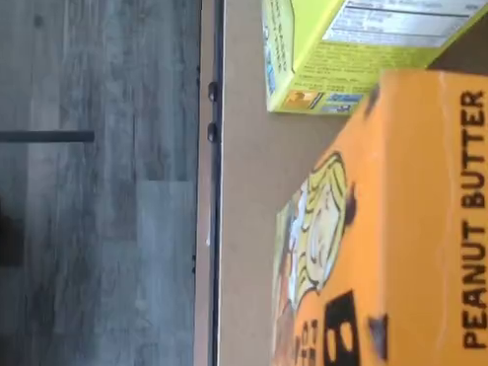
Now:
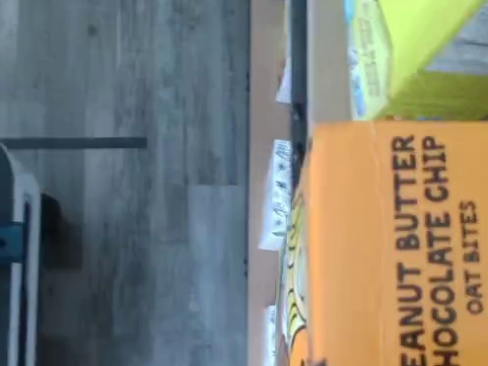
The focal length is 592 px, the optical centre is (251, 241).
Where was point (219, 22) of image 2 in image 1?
[169, 16]
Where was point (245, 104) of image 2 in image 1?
[196, 99]
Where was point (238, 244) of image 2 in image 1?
[186, 241]
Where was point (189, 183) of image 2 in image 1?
[138, 179]
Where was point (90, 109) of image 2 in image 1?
[34, 100]
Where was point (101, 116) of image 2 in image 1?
[46, 109]
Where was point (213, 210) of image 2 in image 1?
[161, 206]
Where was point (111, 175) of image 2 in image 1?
[56, 168]
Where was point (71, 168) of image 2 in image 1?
[13, 161]
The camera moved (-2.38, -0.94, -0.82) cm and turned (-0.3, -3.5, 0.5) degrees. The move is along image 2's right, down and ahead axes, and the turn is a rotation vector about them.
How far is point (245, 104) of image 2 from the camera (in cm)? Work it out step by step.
Match in image 1: (196, 99)
Lens distortion: small
With the camera's turn undone = (196, 99) rotated by (0.3, 3.5, -0.5) degrees = (231, 97)
Disparity in x = 231 - 245 = -14 px
Pixels from centre = 231 - 251 = -20 px
Depth = (focal length * move right - pixels from centre * move ahead) / disparity = (592 * (-2.38) - (-20) * (-0.82)) / (-14) = (-1408.96 - 16.4) / (-14) = -1425.36 / (-14) = 101.8 cm
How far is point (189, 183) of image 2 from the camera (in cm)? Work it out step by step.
Match in image 1: (138, 179)
Lens distortion: small
With the camera's turn undone = (138, 179) rotated by (0.3, 3.5, -0.5) degrees = (174, 177)
Disparity in x = 174 - 189 = -15 px
Pixels from centre = 174 - 251 = -77 px
Depth = (focal length * move right - pixels from centre * move ahead) / disparity = (592 * (-2.38) - (-77) * (-0.82)) / (-15) = (-1408.96 - 63.14) / (-15) = -1472.1 / (-15) = 98.1 cm
